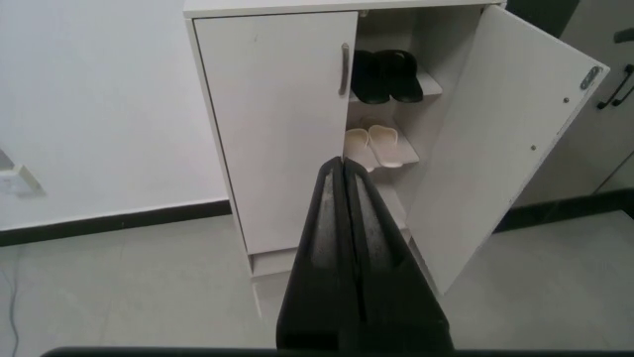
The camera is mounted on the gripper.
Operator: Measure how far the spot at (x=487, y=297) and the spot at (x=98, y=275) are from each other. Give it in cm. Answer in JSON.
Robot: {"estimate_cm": 123.9}
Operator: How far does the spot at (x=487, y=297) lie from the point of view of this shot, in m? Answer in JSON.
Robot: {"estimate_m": 1.027}
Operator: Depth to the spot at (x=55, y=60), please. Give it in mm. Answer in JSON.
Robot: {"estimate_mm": 716}
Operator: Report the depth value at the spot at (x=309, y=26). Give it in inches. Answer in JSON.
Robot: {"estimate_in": 19.4}
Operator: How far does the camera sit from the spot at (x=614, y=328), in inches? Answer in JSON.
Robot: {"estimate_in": 38.8}
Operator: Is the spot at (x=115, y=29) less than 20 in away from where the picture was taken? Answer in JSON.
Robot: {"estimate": false}
